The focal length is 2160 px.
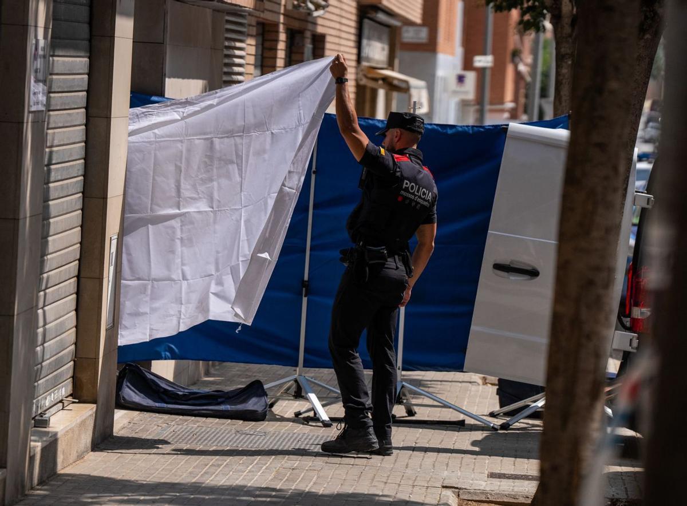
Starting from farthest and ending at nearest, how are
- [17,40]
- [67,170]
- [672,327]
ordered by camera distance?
[67,170] → [17,40] → [672,327]

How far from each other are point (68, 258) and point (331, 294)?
3.92m

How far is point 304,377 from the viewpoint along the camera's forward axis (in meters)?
15.9

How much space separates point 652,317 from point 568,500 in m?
2.38

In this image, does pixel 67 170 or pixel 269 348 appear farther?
pixel 269 348

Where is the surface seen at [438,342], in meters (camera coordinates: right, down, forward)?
(0.70, 0.65, 15.85)

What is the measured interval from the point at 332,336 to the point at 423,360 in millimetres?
2712

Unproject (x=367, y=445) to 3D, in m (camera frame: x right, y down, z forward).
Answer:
(0.15, 1.17, 13.21)

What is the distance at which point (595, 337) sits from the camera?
23.5 ft

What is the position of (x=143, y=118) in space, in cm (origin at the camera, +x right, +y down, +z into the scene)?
(-126, -85, 1365)

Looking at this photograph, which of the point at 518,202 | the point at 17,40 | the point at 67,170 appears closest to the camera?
the point at 17,40

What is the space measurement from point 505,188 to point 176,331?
2589 mm

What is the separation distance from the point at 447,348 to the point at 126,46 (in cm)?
412

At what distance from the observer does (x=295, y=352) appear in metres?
16.0

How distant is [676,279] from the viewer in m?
4.88

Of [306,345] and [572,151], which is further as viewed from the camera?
[306,345]

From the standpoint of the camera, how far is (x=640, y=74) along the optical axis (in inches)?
568

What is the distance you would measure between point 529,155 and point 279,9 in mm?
10224

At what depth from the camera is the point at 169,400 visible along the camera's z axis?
15055 millimetres

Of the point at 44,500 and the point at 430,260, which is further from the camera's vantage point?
the point at 430,260

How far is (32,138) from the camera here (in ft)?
34.1

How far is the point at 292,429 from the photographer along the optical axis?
14747 mm

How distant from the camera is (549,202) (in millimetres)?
14747
